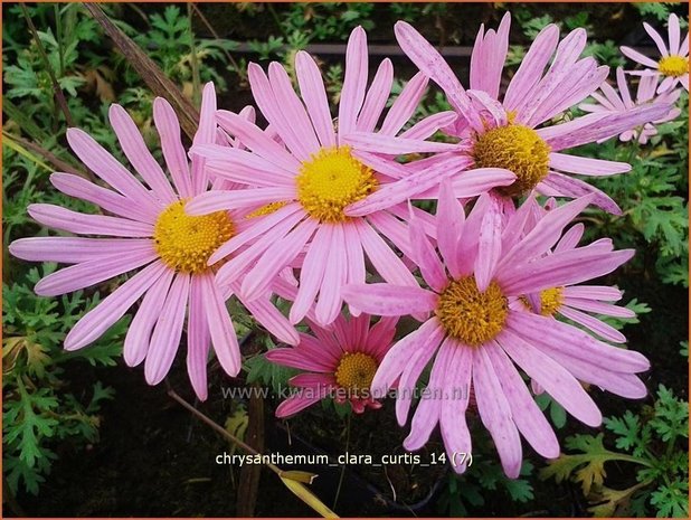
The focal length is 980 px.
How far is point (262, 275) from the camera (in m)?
0.226
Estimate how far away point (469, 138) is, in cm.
24.3
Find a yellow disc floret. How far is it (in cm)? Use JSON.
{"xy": [333, 183], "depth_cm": 23.9}
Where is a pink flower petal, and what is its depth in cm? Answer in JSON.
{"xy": [74, 248], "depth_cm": 24.6}
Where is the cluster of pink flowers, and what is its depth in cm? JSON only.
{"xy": [374, 233], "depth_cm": 23.4}
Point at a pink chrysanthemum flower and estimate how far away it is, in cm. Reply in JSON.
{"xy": [321, 179], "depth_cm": 24.0}
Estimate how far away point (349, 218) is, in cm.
23.9
